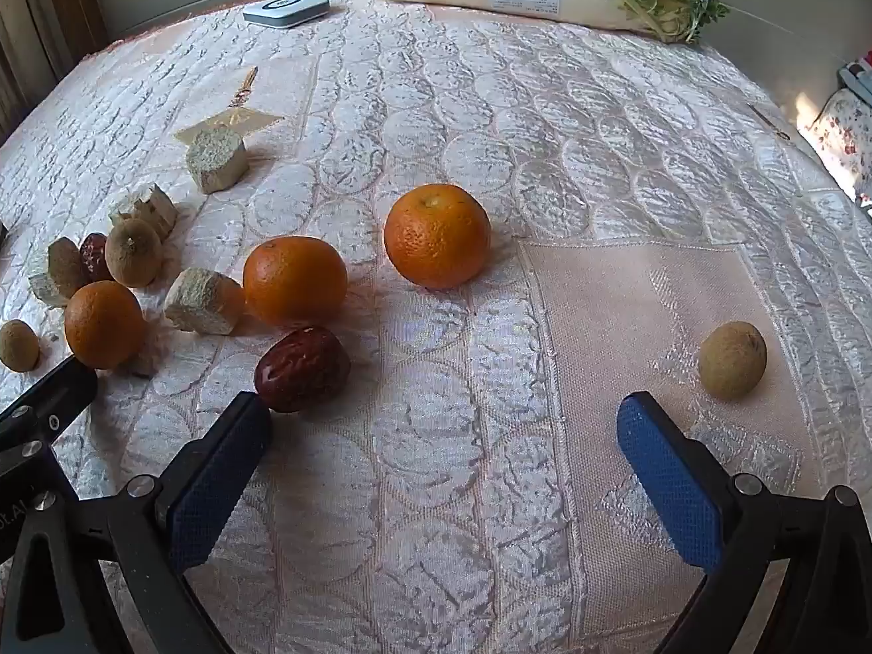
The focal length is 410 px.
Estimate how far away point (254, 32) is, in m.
0.307
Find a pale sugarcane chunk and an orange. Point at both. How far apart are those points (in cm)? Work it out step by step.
Pale sugarcane chunk: at (205, 303), depth ~ 10.8 cm
Orange: at (436, 231), depth ~ 11.8 cm
Offset across the image ~ 7.3 cm
Depth offset = 11.8 - 10.8 = 1.0 cm
Total distance = sqrt(offset across the image**2 + depth offset**2) = sqrt(7.3**2 + 1.0**2) = 7.4 cm
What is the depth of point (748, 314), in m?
0.125
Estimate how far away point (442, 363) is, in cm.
12.0
